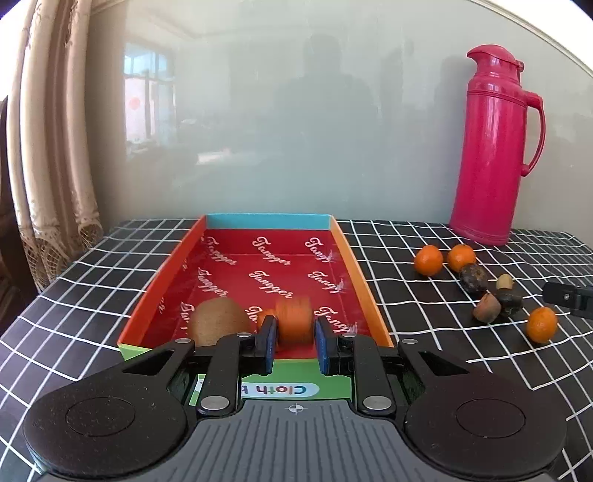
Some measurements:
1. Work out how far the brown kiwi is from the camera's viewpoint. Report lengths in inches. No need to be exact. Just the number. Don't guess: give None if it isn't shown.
7
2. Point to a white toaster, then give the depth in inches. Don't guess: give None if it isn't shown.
None
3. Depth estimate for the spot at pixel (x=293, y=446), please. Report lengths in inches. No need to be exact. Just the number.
2
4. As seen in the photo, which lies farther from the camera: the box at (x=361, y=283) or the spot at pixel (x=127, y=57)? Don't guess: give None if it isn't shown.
spot at pixel (x=127, y=57)
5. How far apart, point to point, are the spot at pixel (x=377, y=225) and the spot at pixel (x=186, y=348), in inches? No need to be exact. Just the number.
18
